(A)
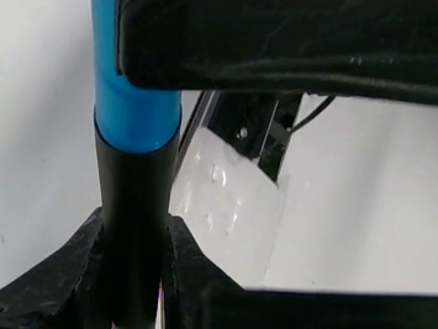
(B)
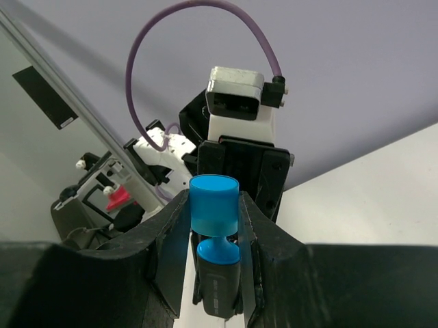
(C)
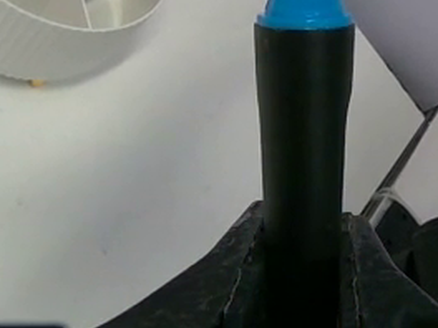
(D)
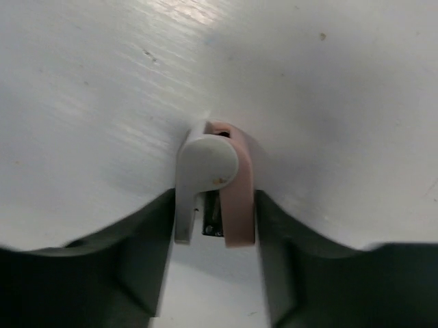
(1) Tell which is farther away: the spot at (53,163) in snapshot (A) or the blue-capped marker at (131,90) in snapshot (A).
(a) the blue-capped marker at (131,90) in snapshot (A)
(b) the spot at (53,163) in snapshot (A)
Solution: (b) the spot at (53,163) in snapshot (A)
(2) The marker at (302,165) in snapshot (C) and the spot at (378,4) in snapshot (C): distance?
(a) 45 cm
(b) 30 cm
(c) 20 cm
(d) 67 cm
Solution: (d) 67 cm
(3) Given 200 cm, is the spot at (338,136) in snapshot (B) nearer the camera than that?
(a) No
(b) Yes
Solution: (b) Yes
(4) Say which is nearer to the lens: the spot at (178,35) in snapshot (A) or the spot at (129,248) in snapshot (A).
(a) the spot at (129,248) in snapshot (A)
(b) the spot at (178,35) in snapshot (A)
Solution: (b) the spot at (178,35) in snapshot (A)
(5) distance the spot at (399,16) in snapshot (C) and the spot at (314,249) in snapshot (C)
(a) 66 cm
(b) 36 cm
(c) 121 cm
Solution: (a) 66 cm
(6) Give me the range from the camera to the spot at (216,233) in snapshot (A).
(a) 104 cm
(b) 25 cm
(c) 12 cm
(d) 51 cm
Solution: (d) 51 cm
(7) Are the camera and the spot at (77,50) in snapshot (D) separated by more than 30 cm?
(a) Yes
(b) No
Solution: (b) No
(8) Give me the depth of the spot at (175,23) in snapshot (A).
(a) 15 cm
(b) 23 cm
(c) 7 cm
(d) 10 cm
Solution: (c) 7 cm
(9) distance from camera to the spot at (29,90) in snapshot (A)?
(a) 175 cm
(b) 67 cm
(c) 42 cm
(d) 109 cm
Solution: (c) 42 cm
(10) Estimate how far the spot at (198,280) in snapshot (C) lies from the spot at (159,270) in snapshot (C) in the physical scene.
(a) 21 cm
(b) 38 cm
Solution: (b) 38 cm
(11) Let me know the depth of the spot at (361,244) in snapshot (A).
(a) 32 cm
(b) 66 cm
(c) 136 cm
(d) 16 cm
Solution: (b) 66 cm
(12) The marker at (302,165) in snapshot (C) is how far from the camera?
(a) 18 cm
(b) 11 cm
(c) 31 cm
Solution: (b) 11 cm
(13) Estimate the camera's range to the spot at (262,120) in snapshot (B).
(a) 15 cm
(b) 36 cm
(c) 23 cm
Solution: (c) 23 cm
